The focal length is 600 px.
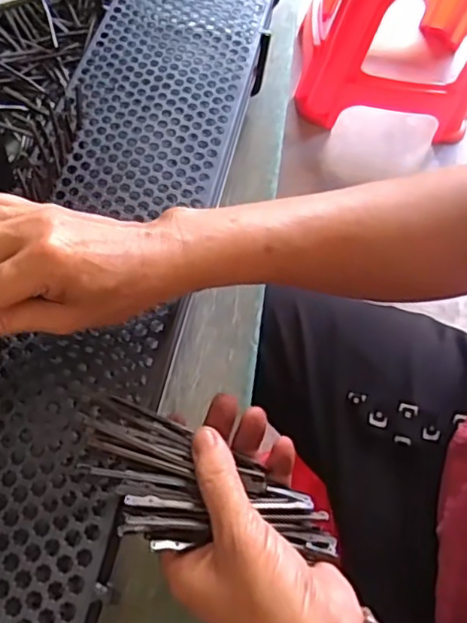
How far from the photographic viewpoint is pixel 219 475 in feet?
1.046

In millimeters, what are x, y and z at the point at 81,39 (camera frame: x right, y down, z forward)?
(-157, -282, 564)

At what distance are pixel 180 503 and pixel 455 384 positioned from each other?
27.8 cm

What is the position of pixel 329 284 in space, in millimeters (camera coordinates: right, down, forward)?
(56, -20, 371)

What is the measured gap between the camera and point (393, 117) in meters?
1.393

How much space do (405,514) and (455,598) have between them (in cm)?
5.9

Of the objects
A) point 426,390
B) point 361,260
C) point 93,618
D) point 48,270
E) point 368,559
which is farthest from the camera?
point 426,390

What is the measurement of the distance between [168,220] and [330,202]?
0.100 metres

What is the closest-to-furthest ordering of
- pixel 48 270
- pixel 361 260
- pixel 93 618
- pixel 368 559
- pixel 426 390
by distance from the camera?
pixel 48 270 < pixel 93 618 < pixel 361 260 < pixel 368 559 < pixel 426 390

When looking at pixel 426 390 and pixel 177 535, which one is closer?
pixel 177 535

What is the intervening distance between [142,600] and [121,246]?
0.226m

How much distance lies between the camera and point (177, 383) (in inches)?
17.65

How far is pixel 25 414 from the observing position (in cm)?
34.8

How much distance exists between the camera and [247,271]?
34.1cm

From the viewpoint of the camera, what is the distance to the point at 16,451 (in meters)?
0.340

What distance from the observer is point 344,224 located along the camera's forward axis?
13.67 inches

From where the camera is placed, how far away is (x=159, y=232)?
0.328 metres

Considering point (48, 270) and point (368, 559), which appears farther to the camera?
point (368, 559)

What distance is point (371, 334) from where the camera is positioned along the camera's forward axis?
552mm

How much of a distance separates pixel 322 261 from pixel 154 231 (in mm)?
99

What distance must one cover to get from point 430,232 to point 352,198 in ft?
0.157

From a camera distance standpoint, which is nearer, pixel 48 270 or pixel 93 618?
pixel 48 270

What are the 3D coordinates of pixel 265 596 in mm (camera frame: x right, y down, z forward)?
(11, 120, 291)
